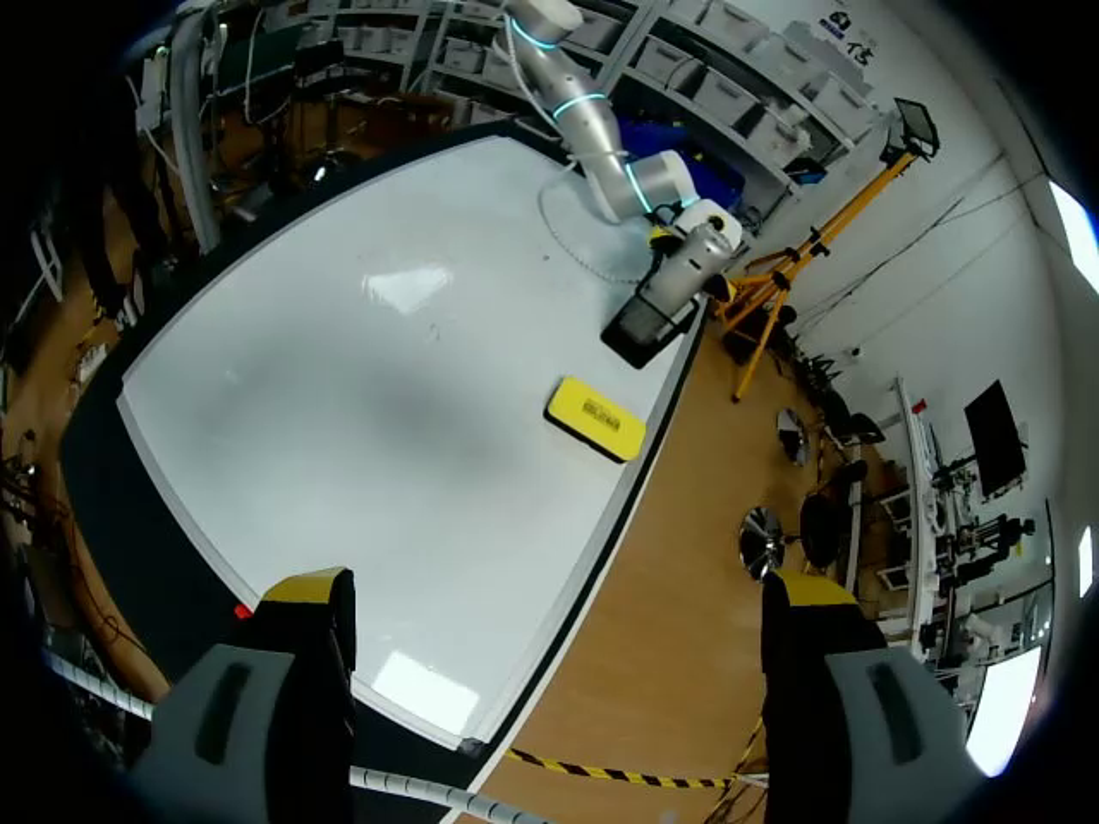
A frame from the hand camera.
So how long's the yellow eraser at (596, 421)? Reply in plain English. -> In the real world, the longest dimension of the yellow eraser at (596, 421) is about 11.5 centimeters.
